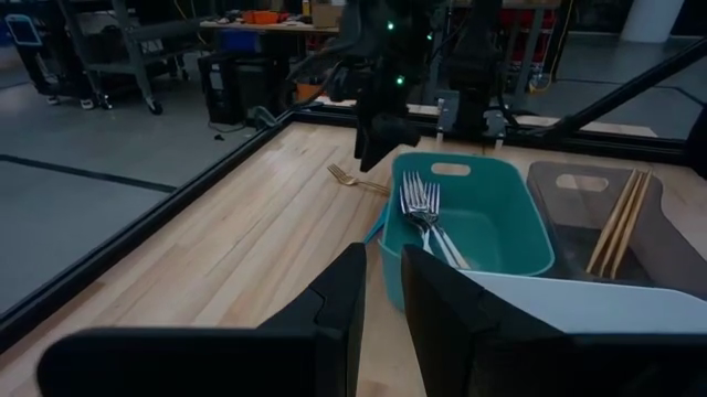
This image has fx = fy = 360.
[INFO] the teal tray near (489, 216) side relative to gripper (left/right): right
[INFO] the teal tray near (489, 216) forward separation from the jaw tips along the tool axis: 326 millimeters
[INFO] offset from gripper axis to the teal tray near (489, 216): right by 159 millimeters / down by 118 millimeters
